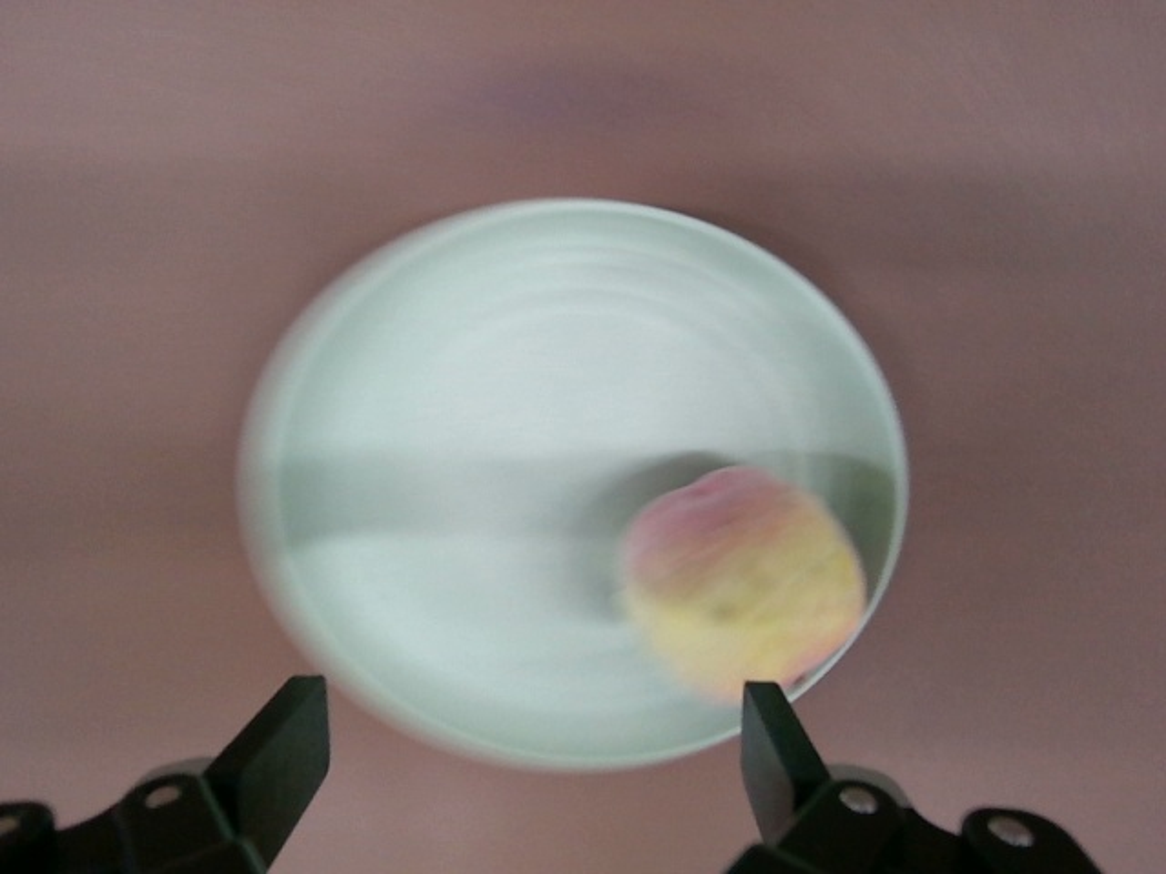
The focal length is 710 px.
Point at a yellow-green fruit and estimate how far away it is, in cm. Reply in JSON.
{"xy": [738, 565], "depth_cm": 21.6}
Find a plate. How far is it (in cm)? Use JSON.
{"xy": [529, 368], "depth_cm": 25.2}
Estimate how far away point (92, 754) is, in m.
0.330
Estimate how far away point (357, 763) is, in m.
0.330
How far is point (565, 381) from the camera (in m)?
0.254
